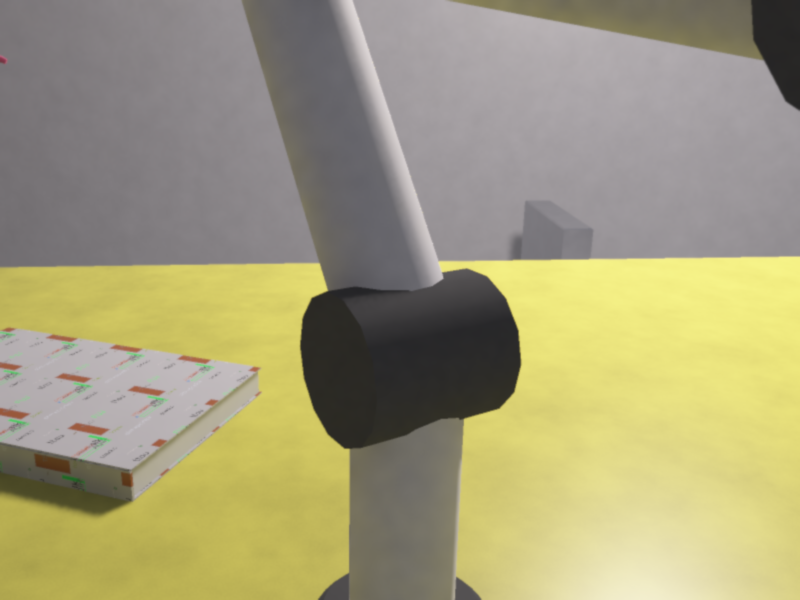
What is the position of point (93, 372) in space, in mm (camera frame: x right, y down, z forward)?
(-228, 54, 607)

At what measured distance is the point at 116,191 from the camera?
3040 mm

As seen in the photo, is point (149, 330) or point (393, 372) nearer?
point (393, 372)

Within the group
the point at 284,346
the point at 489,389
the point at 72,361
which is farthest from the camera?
the point at 284,346

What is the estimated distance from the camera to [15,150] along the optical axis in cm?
303.2

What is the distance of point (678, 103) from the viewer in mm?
2735

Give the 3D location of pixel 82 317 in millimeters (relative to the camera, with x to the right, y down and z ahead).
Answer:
(-304, 17, 781)

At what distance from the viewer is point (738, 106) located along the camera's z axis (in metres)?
2.72

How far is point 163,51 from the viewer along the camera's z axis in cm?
286.1

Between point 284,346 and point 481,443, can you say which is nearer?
point 481,443

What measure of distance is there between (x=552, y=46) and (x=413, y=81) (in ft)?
1.57

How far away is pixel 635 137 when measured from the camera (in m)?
2.78

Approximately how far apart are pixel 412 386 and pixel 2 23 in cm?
313.7

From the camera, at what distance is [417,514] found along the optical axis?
0.31 m

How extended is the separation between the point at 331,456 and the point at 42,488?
0.581 feet

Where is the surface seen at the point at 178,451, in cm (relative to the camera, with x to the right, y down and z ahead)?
(-14.3, 9.8, 52.7)

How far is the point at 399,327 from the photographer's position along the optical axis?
0.28 metres

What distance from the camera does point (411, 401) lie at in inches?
10.99

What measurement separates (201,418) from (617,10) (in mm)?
432

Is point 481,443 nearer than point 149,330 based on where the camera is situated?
Yes

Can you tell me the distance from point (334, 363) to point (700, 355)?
0.52 meters

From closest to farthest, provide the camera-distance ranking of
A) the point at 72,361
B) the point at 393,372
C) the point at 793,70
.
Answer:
the point at 793,70 → the point at 393,372 → the point at 72,361

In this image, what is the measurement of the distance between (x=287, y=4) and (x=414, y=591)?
0.23 meters
